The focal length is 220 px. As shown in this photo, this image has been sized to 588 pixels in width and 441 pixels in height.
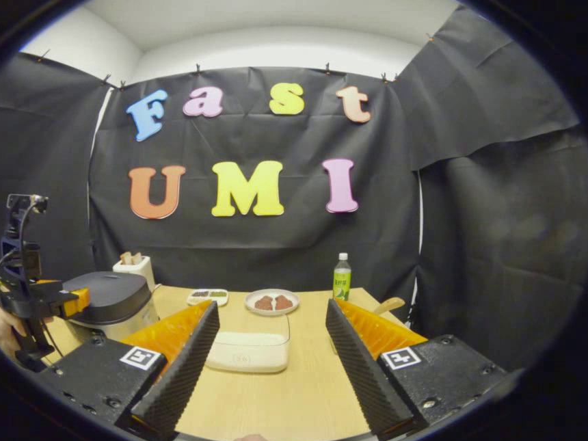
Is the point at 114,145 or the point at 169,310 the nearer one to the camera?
the point at 169,310

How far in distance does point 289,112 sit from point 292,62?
1.512ft

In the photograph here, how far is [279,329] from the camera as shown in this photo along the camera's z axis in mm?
562

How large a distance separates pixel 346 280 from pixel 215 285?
0.637 m

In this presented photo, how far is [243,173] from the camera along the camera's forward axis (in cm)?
103.9

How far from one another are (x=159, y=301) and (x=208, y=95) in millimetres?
1175

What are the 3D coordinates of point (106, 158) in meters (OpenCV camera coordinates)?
(-1.020, -0.393, 0.830)

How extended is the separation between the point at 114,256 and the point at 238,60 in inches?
58.97

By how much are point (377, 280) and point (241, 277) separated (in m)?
0.702

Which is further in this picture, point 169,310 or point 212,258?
point 212,258

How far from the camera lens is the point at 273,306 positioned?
70.2 centimetres

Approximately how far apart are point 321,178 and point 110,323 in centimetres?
104.6

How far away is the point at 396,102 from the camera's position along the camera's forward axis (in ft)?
3.514

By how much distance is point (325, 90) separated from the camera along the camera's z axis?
3.504 feet

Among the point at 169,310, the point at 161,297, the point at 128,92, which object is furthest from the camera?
the point at 128,92

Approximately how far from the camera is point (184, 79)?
36.07 inches

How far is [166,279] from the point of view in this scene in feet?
3.052

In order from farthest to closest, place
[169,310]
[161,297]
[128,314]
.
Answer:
1. [161,297]
2. [169,310]
3. [128,314]

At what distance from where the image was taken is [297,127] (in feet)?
3.477

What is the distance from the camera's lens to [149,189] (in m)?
0.917

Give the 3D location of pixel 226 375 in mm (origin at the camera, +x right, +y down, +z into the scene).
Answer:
(-126, 367, 332)

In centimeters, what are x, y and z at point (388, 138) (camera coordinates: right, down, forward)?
(54.6, -51.8, 108.8)
